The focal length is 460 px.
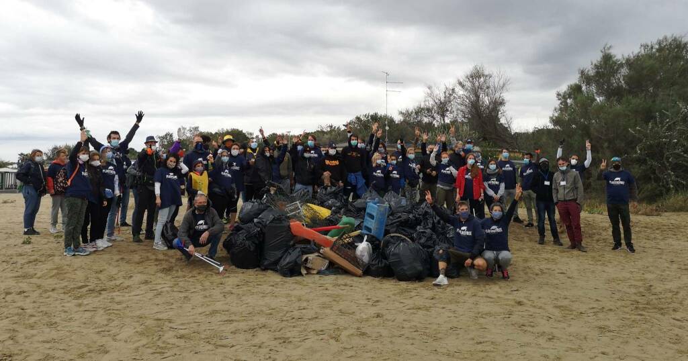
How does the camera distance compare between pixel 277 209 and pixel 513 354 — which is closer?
pixel 513 354

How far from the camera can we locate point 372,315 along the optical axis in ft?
16.6

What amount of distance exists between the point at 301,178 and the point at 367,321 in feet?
19.8

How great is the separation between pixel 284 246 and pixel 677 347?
5.07 m

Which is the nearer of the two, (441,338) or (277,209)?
(441,338)

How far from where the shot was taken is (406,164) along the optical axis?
11.3 metres

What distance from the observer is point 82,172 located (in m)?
7.48

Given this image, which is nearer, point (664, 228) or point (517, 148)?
point (664, 228)

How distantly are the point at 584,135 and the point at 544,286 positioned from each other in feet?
54.0

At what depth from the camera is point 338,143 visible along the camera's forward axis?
104 feet

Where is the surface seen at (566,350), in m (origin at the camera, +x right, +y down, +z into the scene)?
(2.01, 1.55, 4.21)

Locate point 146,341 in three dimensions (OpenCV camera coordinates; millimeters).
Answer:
(-1853, 1507, 4344)

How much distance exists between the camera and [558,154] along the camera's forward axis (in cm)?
975

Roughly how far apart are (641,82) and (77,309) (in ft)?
78.9

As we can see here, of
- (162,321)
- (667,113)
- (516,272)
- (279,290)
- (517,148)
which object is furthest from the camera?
(517,148)

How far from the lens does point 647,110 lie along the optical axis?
19.4 m

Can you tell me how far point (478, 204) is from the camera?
9859 mm

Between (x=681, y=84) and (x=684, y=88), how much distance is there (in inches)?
37.8

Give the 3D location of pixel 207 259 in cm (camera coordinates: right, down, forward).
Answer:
(-209, 121, 713)

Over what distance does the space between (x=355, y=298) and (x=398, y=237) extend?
1.66 metres

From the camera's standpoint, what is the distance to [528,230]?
11227mm

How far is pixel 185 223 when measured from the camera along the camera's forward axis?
732cm

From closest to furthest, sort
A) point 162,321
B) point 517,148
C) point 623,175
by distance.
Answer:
point 162,321, point 623,175, point 517,148
